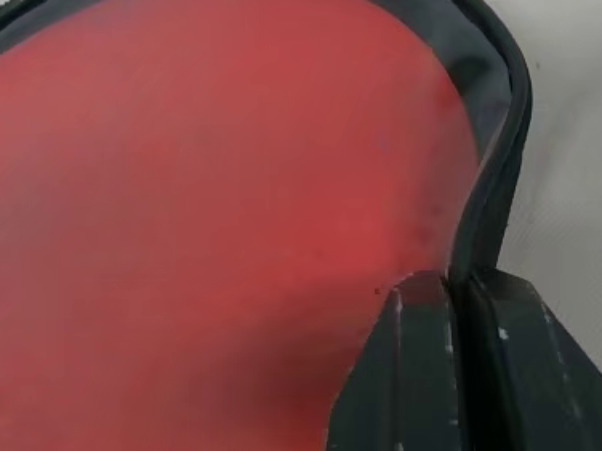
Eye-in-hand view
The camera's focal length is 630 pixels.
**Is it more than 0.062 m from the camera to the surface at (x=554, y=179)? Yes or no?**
Yes.

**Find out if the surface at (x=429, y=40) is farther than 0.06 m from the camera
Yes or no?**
Yes.

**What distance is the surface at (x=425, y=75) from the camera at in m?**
0.128 m.

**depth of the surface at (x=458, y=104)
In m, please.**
0.123 m.

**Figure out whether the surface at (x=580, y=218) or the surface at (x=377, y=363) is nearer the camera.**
The surface at (x=377, y=363).

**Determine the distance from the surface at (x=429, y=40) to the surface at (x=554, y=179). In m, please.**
0.040 m.

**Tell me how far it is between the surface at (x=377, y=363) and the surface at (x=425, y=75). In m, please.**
0.076 m.

